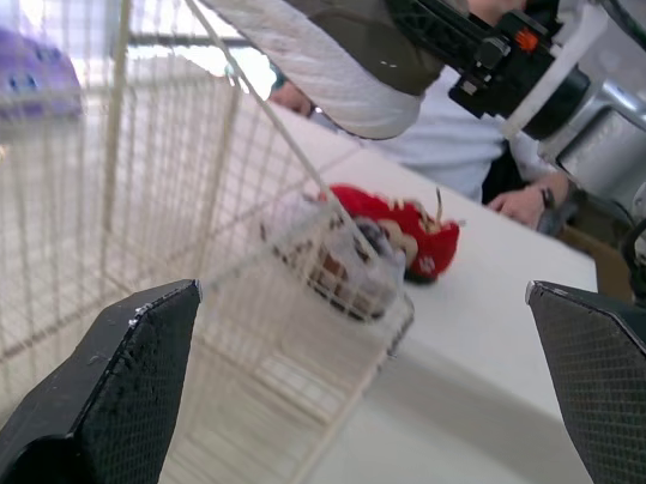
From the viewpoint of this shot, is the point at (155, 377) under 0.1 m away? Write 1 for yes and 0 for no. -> 1
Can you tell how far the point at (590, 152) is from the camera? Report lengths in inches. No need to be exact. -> ~11 in
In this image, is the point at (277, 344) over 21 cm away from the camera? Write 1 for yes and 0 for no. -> 1
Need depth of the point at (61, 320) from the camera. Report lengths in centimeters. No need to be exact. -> ~31 cm
